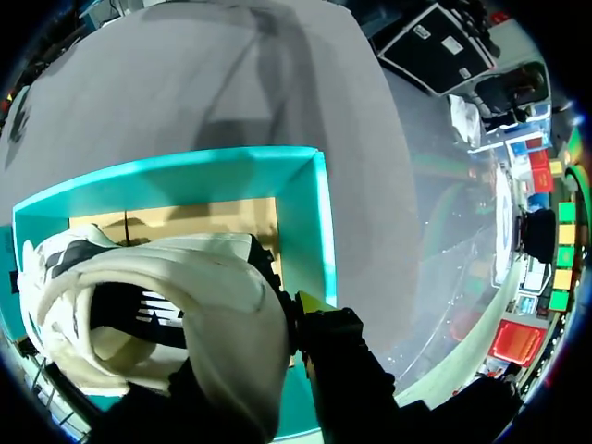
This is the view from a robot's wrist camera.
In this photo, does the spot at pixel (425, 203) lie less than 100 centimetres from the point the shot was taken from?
no
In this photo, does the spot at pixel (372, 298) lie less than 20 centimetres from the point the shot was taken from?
no
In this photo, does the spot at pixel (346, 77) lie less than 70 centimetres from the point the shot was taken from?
yes
